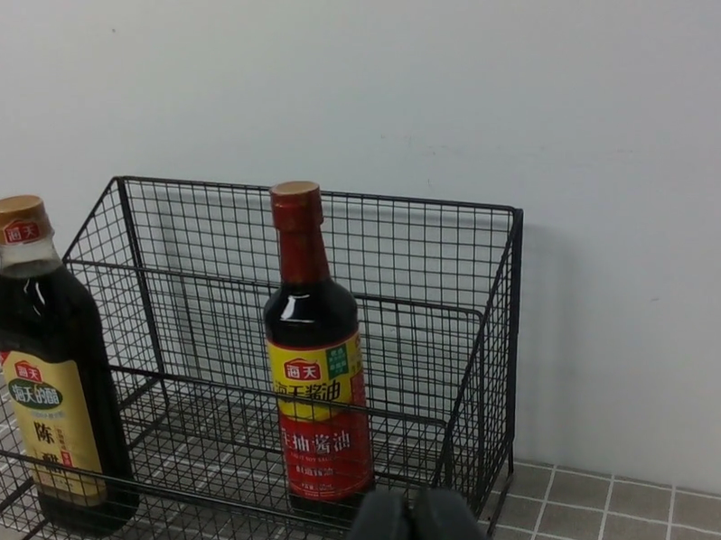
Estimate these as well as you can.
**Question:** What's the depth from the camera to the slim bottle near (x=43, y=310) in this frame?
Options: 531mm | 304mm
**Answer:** 531mm

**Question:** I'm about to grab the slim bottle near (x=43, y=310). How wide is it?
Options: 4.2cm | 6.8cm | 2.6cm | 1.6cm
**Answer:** 6.8cm

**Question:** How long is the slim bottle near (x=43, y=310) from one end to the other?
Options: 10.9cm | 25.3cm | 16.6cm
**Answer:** 25.3cm

